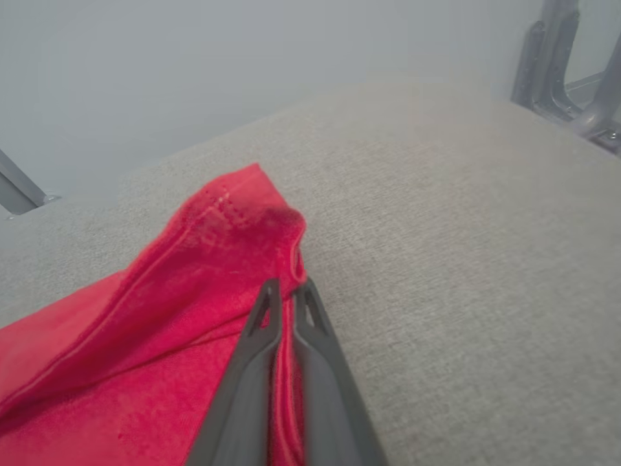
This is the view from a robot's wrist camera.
Question: Which lies at a shorter distance from the camera: the spot at <152, 382> or the spot at <451, 128>?
[1] the spot at <152, 382> [2] the spot at <451, 128>
Answer: 1

Question: What's the camera's distance to the textured desk at <484, 259>?
[1] 0.097 metres [2] 0.144 metres [3] 0.319 metres [4] 0.215 metres
Answer: 2

Question: How far from the jersey at <127, 362> is the spot at <446, 166>?
[1] 0.193 metres [2] 0.136 metres
Answer: 1

Question: Is the jersey at <127, 362> more than 0.3 metres from where the picture was taken?
[1] No [2] Yes
Answer: 1

Question: please estimate depth for the spot at <499, 52>
[1] 1.511 metres [2] 2.369 metres [3] 0.615 metres [4] 0.964 metres
Answer: 3

Question: I'd like the distance from the camera to the spot at <348, 304>.
[1] 0.087 metres [2] 0.137 metres
Answer: 2

